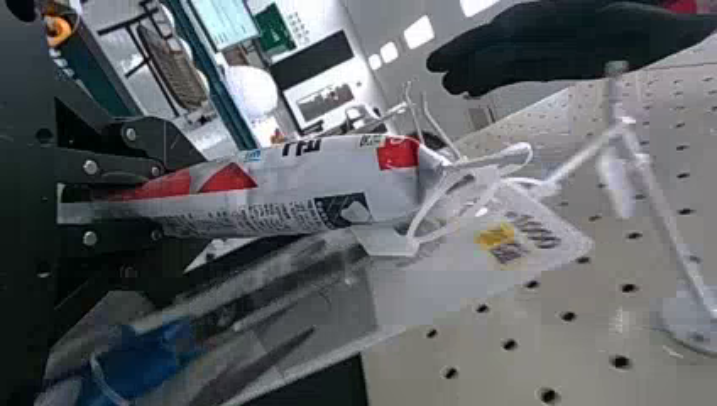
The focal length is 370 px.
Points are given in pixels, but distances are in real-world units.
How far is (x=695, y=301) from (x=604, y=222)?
0.09m

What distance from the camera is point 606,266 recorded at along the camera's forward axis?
6.99 inches

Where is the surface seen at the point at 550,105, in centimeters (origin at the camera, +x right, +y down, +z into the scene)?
(23.5, -12.1, 46.1)

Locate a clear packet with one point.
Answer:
[337, 296]

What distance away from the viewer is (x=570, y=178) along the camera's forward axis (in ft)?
0.90

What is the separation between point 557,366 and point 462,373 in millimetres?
38

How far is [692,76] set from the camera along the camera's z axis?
34.8 centimetres

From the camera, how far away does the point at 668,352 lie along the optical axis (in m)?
0.13

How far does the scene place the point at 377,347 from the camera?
198mm

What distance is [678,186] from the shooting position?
0.21m

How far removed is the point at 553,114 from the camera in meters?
0.43

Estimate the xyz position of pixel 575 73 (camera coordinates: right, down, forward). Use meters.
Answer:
(0.149, -0.090, 0.256)

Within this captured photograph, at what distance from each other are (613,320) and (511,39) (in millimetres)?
174

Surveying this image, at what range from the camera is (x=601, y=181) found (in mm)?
251

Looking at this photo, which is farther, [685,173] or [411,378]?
[685,173]

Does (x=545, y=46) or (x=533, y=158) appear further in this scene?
(x=533, y=158)

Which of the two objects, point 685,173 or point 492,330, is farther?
point 685,173

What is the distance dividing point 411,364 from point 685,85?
365 millimetres
